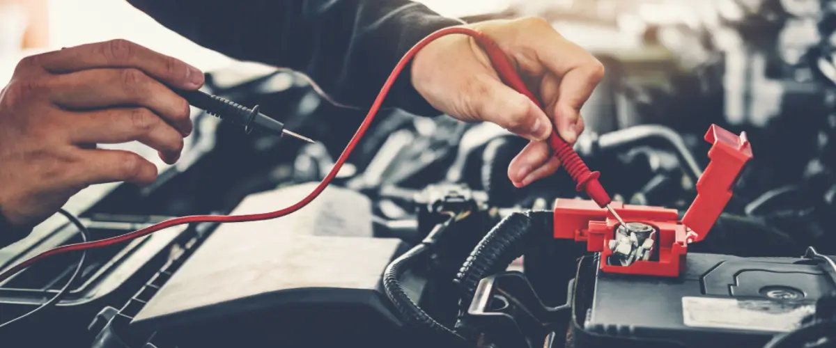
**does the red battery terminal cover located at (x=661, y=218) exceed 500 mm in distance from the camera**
yes

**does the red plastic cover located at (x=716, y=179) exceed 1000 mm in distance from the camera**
no

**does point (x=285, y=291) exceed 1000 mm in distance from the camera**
no

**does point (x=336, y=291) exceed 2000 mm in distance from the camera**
no

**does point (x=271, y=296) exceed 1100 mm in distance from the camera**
no

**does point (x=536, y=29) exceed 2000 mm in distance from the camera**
no

